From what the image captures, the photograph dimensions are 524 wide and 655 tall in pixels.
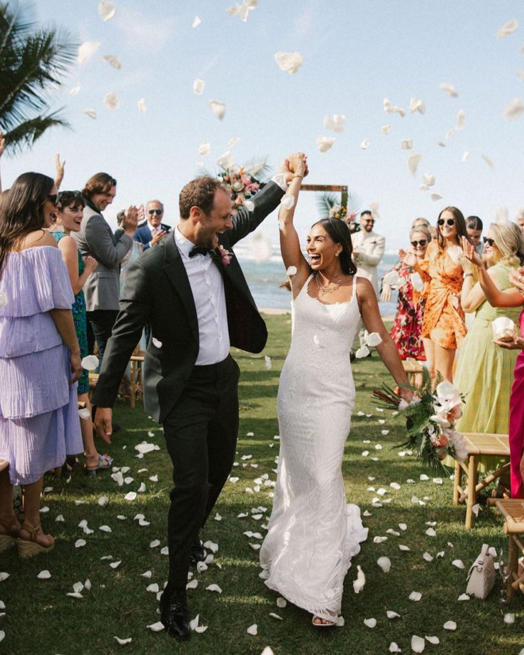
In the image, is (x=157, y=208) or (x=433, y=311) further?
(x=157, y=208)

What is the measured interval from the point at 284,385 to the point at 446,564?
1.65 m

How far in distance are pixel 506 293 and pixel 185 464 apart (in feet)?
10.0

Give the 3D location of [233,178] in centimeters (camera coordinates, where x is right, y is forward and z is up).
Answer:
(-20, 477, 108)

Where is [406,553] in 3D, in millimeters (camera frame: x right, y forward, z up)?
(1015, 4617, -1583)

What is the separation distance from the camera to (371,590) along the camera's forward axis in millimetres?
4126

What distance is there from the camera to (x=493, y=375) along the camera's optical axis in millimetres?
5799

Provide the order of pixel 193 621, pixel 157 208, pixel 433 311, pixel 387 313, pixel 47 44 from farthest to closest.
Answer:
pixel 387 313, pixel 47 44, pixel 157 208, pixel 433 311, pixel 193 621

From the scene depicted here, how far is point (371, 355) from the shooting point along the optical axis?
1378 cm

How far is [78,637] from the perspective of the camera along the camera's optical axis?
356cm

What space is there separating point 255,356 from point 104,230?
792 cm

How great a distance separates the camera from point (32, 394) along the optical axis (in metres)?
4.29

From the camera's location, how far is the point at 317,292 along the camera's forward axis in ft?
14.4

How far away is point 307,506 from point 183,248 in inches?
68.4

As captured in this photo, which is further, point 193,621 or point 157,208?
point 157,208

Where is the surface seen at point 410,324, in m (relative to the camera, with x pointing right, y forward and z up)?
(2.32, 10.27, 0.05)

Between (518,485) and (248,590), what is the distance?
6.37ft

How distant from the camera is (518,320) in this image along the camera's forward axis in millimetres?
5835

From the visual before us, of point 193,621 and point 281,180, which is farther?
point 281,180

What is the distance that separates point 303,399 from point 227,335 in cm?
64

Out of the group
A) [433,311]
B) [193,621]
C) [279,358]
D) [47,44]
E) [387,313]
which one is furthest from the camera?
[387,313]

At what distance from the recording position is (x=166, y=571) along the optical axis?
4299 millimetres

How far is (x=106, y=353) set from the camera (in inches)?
146
